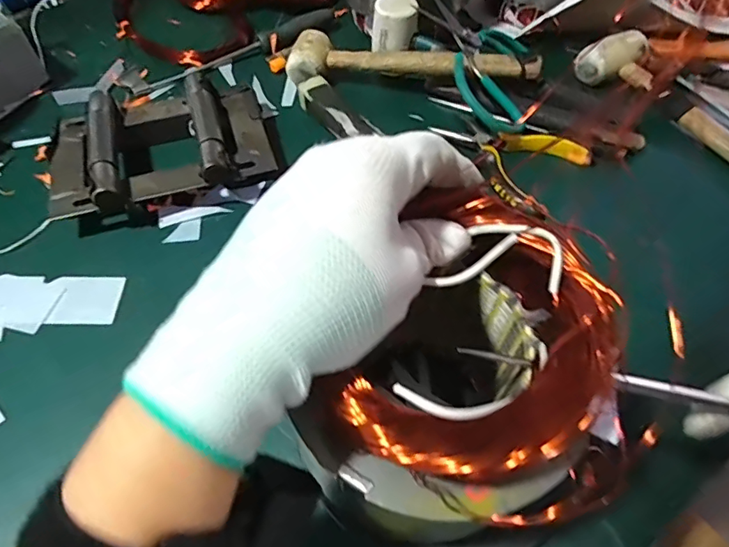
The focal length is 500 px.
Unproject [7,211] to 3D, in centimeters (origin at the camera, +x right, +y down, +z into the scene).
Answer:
(-33.1, -5.7, 46.0)

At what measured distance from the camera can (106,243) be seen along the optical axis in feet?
1.45

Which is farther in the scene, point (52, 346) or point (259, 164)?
point (259, 164)

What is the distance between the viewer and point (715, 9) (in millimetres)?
686

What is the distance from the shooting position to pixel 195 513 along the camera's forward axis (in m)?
0.15

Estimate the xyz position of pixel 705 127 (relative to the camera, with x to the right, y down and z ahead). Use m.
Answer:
(0.344, -0.147, 0.501)

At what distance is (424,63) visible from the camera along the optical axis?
523 millimetres

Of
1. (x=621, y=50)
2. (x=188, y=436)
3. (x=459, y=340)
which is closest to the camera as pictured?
(x=188, y=436)

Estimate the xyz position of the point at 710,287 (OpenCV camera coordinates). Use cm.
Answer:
(30.4, 1.3, 43.7)

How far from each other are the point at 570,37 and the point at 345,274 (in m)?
0.58

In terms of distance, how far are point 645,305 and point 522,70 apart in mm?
257

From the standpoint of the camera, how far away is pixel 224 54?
60.3 centimetres

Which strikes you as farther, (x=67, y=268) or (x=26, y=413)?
(x=67, y=268)

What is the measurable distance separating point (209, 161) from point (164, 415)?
0.32m

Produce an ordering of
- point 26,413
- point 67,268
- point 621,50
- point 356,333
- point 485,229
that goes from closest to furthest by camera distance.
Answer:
point 356,333 < point 485,229 < point 26,413 < point 67,268 < point 621,50

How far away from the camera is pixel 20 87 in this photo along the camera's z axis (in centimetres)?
54.3

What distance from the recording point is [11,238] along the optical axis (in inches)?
17.48

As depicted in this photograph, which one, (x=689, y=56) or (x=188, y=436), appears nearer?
(x=188, y=436)

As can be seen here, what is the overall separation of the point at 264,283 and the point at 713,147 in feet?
1.71

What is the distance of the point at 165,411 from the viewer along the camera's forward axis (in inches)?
5.84

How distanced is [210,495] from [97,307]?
0.998ft

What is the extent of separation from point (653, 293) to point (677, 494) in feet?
0.64

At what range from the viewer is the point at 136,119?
492mm
